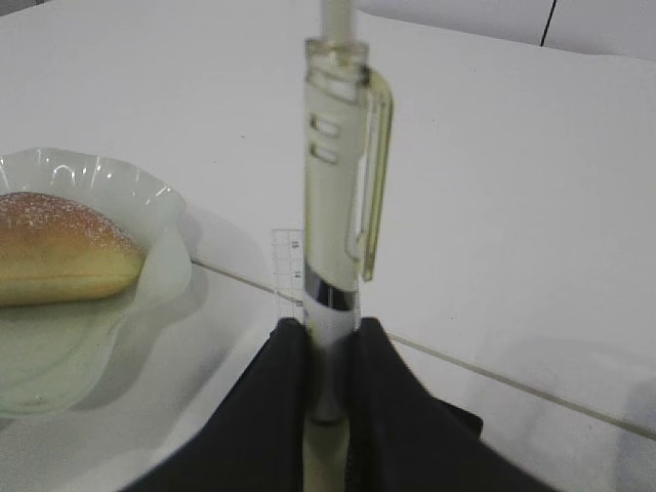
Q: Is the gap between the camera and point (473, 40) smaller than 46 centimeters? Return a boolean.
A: False
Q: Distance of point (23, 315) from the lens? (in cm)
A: Approximately 30.3 centimeters.
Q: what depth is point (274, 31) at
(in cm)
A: Approximately 71.5 centimeters.
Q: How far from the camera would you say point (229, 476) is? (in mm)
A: Approximately 62 millimeters.
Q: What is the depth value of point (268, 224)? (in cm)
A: Approximately 38.5 centimeters.
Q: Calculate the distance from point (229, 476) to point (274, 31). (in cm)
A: Approximately 72.4 centimeters.
